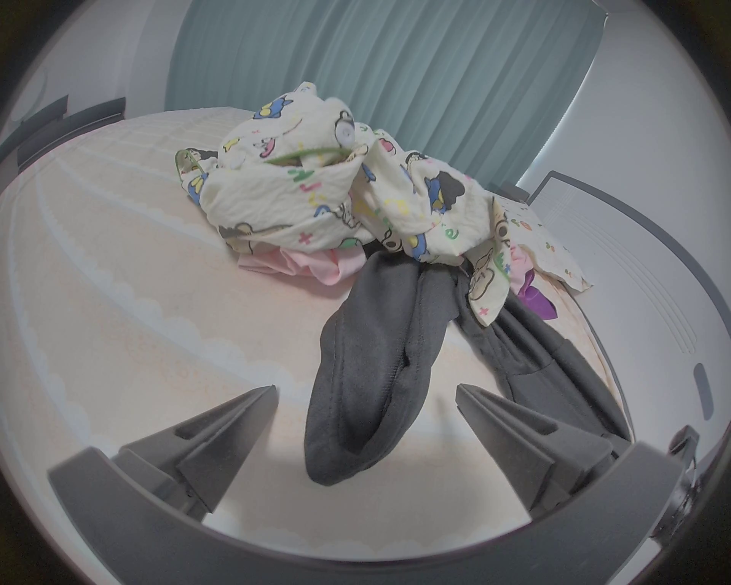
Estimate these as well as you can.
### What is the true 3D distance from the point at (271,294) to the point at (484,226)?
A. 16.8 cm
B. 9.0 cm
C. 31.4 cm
A. 16.8 cm

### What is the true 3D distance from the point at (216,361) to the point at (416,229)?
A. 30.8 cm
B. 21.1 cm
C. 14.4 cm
C. 14.4 cm

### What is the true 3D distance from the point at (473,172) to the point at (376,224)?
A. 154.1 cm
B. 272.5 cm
A. 154.1 cm

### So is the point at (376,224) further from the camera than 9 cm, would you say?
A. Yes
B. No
A. Yes

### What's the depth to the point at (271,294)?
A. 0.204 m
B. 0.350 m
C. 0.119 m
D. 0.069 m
C. 0.119 m

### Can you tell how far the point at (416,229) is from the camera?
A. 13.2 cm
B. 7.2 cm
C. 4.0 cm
A. 13.2 cm

